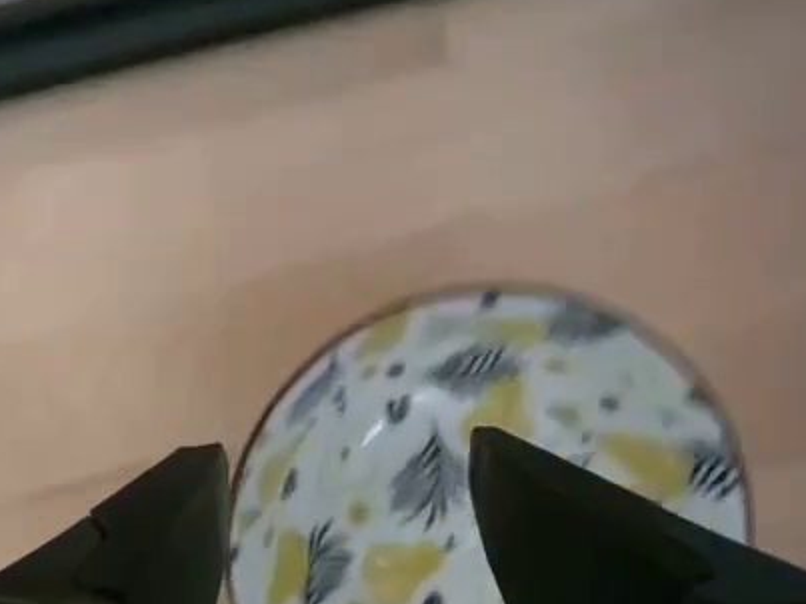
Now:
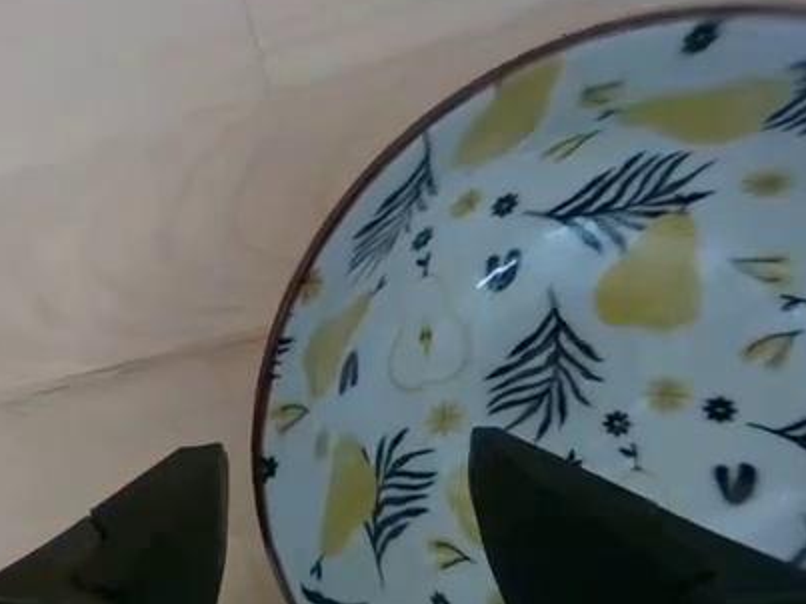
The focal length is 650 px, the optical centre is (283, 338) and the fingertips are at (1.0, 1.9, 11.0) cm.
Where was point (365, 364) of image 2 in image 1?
[302, 477]
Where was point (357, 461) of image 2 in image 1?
[294, 546]
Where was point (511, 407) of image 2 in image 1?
[407, 504]
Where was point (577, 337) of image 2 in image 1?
[450, 455]
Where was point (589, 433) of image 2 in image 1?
[461, 524]
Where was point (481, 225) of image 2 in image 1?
[380, 383]
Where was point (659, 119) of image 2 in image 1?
[482, 331]
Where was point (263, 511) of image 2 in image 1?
[228, 580]
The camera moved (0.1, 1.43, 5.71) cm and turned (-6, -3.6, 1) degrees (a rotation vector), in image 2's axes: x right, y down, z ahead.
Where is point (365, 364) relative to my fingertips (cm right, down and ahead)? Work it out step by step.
Match in image 1: (302, 477)
Lens distortion: small
Corrected for the turn = (302, 477) rotated by (6, 3.6, -1) degrees = (344, 407)
Shift in y = 407 - 364 = 43 px
Pixels from centre = 407 - 338 = 69 px
Depth = (focal length × move down - pixels from centre × move ahead) / shift = (650 × 1.43 - 69 × 5.71) / 43 = (929.5 - 393.99) / 43 = 535.51 / 43 = 12.5 cm
Right of the camera = (x - centre x) × depth / focal length = (365 - 283) × 12.5 / 650 = 1.6 cm
Down from the camera = (y - centre y) × depth / focal length = (364 - 338) × 12.5 / 650 = 0.5 cm
Offset = (right, down, depth) - fingertips = (1.6, 0.5, 12.5) - (1.0, 1.9, 11.0) = (0.6, -1.4, 1.5) cm
Between the fingers? no
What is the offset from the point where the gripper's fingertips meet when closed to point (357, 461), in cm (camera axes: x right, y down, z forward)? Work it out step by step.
Match in image 1: (294, 546)
Lens distortion: small
Corrected for the turn = (294, 546) rotated by (6, 3.6, -1) degrees = (337, 473)
Shift in x = 337 - 357 = -20 px
Pixels from centre = 337 - 283 = 54 px
Depth = (focal length × move right - pixels from centre × move ahead) / shift = (650 × 0.1 - 54 × 5.71) / (-20) = (65 - 308.34) / (-20) = -243.34 / (-20) = 12.2 cm
Right of the camera = (x - centre x) × depth / focal length = (357 - 283) × 12.2 / 650 = 1.4 cm
Down from the camera = (y - centre y) × depth / focal length = (461 - 338) × 12.2 / 650 = 2.3 cm
Offset = (right, down, depth) - fingertips = (1.4, 2.3, 12.2) - (1.0, 1.9, 11.0) = (0.4, 0.4, 1.2) cm
Between the fingers? maybe
